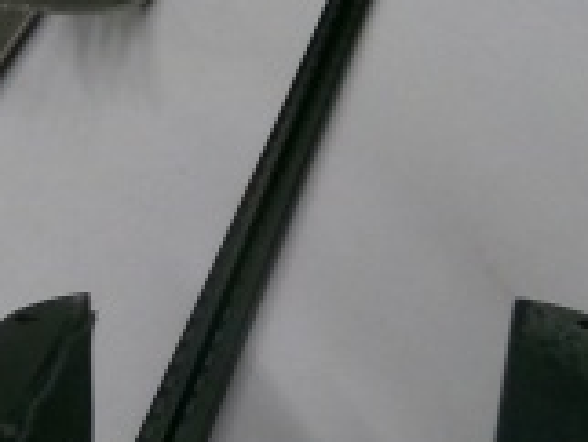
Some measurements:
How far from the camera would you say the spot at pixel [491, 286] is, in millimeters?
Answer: 151
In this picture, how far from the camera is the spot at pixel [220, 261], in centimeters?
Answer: 15.9
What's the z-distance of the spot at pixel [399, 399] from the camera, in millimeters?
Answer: 140
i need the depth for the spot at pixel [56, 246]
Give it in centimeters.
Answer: 16.8
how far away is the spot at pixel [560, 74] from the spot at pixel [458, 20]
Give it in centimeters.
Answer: 2.8
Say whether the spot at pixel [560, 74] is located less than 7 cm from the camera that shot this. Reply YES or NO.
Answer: NO
